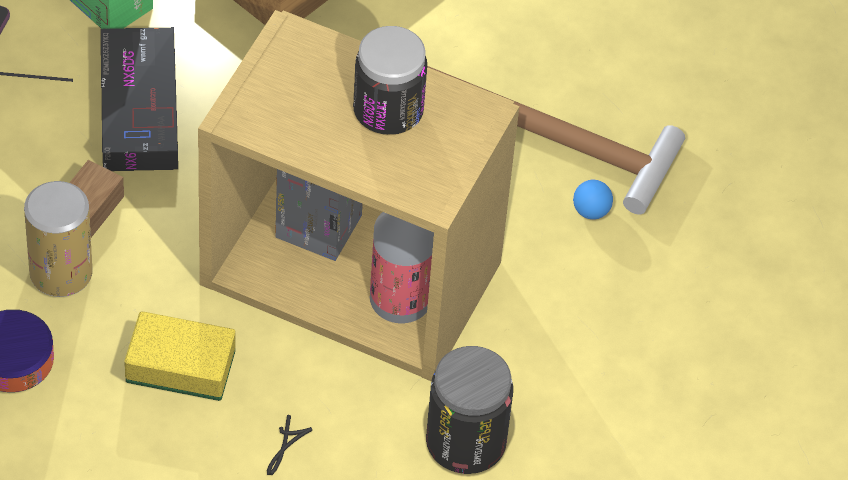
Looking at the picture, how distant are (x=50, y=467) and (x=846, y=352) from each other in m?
0.839

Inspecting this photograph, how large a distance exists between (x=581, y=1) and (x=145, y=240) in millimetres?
590

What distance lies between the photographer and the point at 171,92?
11.718 ft

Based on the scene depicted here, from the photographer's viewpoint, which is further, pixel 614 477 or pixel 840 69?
pixel 840 69

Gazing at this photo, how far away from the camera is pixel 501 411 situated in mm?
3268

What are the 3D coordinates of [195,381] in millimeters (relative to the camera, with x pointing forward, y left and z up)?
(3360, 233, -144)

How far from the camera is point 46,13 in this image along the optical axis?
12.046 feet

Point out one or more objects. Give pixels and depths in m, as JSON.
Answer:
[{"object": "sponge", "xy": [180, 356], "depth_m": 3.364}]

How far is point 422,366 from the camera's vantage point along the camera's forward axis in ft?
11.137

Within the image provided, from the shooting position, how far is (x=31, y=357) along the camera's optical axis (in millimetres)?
3360

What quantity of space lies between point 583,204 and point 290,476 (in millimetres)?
450

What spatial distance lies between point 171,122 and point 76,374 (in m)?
0.319

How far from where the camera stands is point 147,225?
3.508 m

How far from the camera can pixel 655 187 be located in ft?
11.635

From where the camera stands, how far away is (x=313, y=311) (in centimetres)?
343.6

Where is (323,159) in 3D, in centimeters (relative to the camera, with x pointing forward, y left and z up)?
(323.3, 9.9, 7.9)
